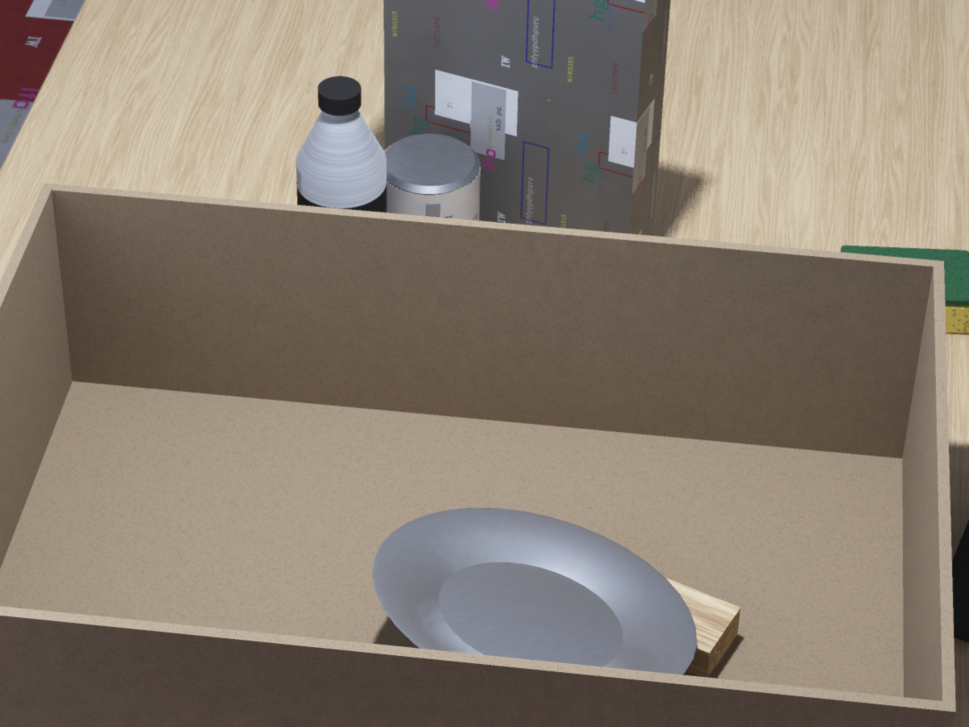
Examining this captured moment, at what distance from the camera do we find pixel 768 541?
1708 millimetres

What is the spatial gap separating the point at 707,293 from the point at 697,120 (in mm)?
420

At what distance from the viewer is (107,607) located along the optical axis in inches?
64.93

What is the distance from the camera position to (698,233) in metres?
1.976

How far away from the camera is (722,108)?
211.0cm

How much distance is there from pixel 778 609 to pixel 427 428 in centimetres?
28.8

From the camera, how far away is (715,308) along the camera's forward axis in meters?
1.711

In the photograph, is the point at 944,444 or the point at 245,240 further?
the point at 245,240

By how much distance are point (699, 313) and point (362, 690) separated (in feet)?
1.401

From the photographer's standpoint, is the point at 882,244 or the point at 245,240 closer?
the point at 245,240

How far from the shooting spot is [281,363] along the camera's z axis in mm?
1788

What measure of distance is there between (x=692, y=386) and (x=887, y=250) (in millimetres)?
241

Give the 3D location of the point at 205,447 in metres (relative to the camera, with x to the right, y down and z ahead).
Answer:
(-0.193, 0.058, 1.770)

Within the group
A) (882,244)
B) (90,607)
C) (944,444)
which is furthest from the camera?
(882,244)

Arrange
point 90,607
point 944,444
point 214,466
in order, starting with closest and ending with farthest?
point 944,444 → point 90,607 → point 214,466

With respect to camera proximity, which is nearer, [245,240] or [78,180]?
[245,240]

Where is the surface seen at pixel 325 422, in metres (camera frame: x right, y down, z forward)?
(-0.111, 0.041, 1.793)

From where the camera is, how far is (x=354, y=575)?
1.676 m

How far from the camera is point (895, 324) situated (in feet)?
5.581

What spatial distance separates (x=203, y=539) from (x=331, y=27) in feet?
2.104

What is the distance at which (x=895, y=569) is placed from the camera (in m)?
1.689

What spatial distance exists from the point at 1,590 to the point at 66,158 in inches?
19.29

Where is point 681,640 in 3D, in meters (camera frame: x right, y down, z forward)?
(0.121, 0.171, 1.583)
